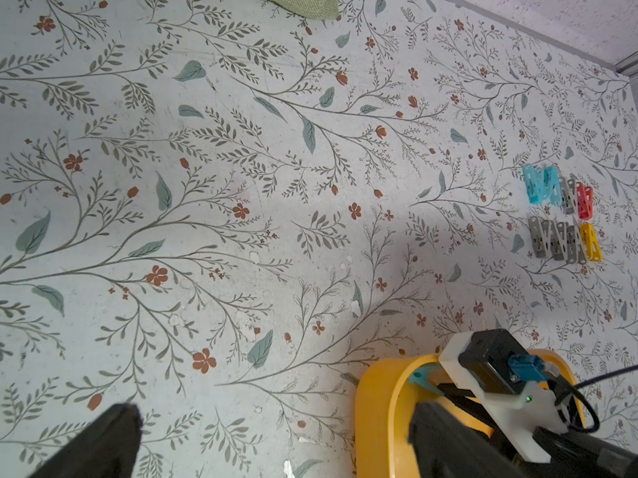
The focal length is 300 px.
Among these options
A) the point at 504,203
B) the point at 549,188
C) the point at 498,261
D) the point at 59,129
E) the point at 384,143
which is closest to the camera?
the point at 59,129

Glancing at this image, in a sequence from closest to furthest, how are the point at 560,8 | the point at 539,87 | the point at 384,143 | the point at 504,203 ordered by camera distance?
the point at 384,143 → the point at 504,203 → the point at 539,87 → the point at 560,8

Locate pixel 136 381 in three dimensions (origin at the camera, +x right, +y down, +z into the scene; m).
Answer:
(-0.143, 0.105, 0.221)

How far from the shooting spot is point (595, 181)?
61.5 cm

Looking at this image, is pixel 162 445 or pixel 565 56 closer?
pixel 162 445

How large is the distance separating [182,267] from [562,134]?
0.67 m

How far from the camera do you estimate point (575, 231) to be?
54.8 centimetres

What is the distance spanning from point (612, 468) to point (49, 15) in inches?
20.92

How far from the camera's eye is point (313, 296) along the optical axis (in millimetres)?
305

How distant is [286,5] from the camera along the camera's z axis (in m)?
0.35

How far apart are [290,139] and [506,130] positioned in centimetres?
37.6

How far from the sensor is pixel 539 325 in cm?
46.6

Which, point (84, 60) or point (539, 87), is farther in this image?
point (539, 87)

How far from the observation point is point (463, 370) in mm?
243

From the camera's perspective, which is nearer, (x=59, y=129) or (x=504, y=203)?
(x=59, y=129)

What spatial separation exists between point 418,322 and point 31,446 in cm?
36.0

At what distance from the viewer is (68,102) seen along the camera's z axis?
0.763ft

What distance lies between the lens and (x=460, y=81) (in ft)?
1.60

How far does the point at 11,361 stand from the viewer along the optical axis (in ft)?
0.61

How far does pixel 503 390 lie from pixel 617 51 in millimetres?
885

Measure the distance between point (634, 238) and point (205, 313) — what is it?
77.8 centimetres

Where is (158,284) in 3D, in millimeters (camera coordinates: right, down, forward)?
(-135, 36, 241)

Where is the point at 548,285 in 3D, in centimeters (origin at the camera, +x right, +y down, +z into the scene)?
(33.4, 6.6, 49.2)
